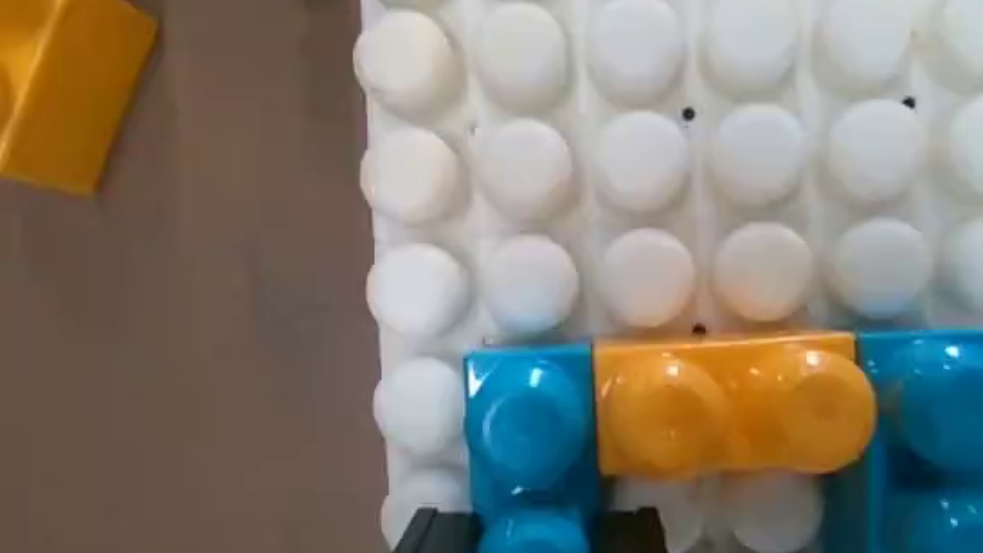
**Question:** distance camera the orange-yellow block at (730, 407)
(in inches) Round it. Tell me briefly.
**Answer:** Close to 6 in.

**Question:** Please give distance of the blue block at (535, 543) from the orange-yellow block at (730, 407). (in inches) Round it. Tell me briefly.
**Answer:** Approximately 2 in.

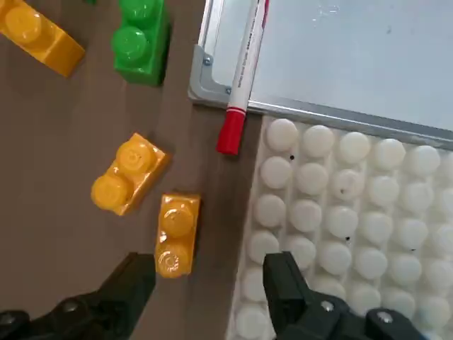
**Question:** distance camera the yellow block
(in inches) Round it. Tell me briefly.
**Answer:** Close to 8 in.

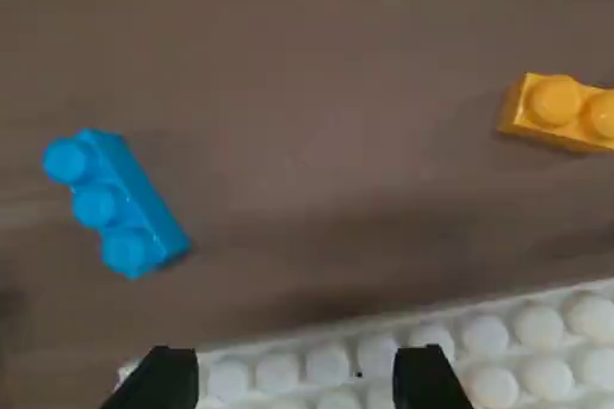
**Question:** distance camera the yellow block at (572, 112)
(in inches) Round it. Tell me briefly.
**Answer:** Close to 10 in.

